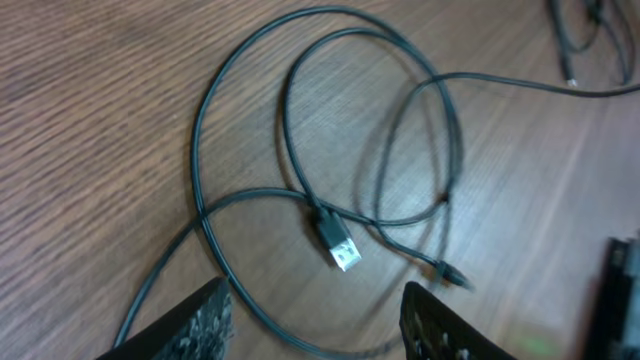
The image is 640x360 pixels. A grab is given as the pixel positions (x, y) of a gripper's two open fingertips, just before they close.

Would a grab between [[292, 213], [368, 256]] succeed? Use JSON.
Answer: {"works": false, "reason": "slips"}

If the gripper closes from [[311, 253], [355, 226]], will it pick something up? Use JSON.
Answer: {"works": true}

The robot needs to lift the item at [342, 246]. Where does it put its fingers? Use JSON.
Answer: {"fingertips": [[296, 257], [364, 217]]}

